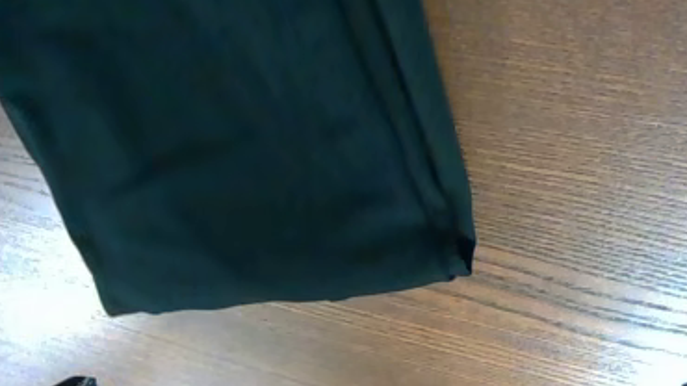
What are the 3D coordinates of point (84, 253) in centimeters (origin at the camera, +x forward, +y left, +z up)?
(32.6, 13.5, -3.2)

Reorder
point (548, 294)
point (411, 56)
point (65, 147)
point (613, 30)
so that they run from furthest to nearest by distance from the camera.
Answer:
point (65, 147)
point (548, 294)
point (411, 56)
point (613, 30)

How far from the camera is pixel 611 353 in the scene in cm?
24.6

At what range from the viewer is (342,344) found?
0.974 feet

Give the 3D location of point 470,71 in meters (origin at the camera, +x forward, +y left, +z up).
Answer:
(0.224, -0.048, 0.046)

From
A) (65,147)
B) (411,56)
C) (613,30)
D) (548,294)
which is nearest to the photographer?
(613,30)

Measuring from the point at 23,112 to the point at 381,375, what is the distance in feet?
0.71

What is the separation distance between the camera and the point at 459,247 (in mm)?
250

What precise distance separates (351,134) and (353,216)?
0.04 m

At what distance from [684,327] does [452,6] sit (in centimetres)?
15.5

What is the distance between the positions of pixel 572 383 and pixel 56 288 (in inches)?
11.27

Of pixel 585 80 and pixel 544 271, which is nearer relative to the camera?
pixel 585 80

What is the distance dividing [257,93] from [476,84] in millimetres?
91

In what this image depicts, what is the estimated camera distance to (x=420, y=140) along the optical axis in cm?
23.7

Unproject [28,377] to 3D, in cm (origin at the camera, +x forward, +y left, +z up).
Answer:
(40.4, 20.3, -12.0)

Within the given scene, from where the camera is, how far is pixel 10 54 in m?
0.29

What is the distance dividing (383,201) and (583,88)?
0.300ft

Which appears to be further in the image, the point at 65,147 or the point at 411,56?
the point at 65,147

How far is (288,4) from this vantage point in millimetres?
235

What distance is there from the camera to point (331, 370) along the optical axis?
1.003ft

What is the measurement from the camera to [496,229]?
9.61 inches

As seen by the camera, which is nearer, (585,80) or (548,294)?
(585,80)

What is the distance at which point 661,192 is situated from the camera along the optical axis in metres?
0.21
